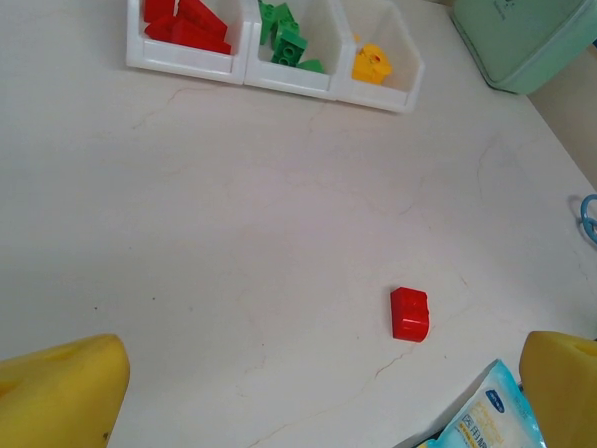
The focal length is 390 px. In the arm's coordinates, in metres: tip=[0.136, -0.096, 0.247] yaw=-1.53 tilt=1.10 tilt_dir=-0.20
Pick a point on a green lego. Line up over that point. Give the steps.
Green lego: at (292, 45)
Spot straight below the gripper: (183, 432)
Gap right in the image ≈ 0.046 m
Gap up in the image ≈ 0.402 m
Image right, in the arm's axes = (cos(yaw), sin(yaw)) = (cos(-1.53), sin(-1.53)) = (0.041, -0.999)
Image up, in the arm's axes = (-sin(yaw), cos(yaw)) = (0.999, 0.041)
Move = gap right × image right + gap up × image up = 0.046 × (0.041, -0.999) + 0.402 × (0.999, 0.041) = (0.403, -0.029) m
New position = tip + move = (0.136, -0.096) + (0.403, -0.029) = (0.539, -0.125) m
Distance to move = √(0.403² + (-0.029)²) = 0.404 m
Already lined up (within 0.02 m)? 0.404 ≥ 0.02, so no
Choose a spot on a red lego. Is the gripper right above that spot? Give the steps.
Red lego: at (410, 312)
Spot straight below the gripper: (183, 432)
Gap right in the image ≈ 0.191 m
Gap up in the image ≈ 0.105 m
Image right, in the arm's axes = (cos(yaw), sin(yaw)) = (cos(-1.53), sin(-1.53)) = (0.041, -0.999)
Image up, in the arm's axes = (-sin(yaw), cos(yaw)) = (0.999, 0.041)
Move = gap right × image right + gap up × image up = 0.191 × (0.041, -0.999) + 0.105 × (0.999, 0.041) = (0.113, -0.187) m
New position = tip + move = (0.136, -0.096) + (0.113, -0.187) = (0.249, -0.283) m
Distance to move = √(0.113² + (-0.187)²) = 0.218 m
Lined up (within 0.02 m)? 0.218 ≥ 0.02, so no
